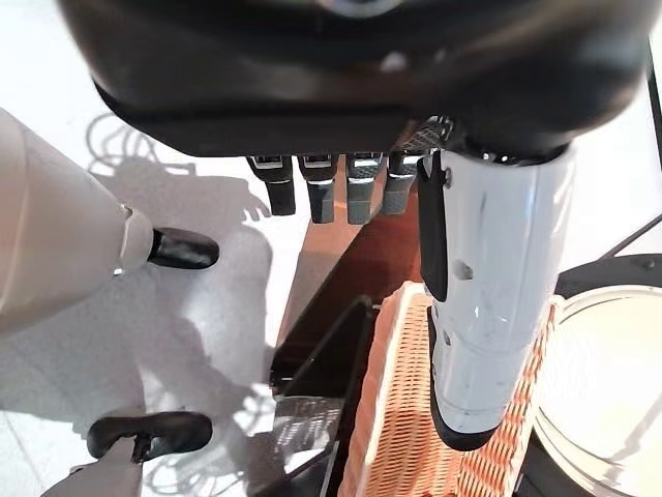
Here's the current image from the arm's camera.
Question: depth check: pixel (577, 415) beyond pixel (243, 436)?
Answer: No.

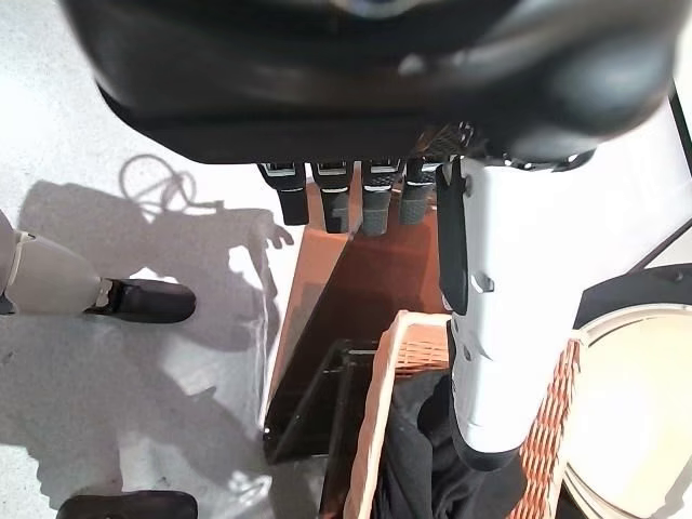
Question: depth check: pixel (572, 381) beyond pixel (652, 372)?
Answer: No.

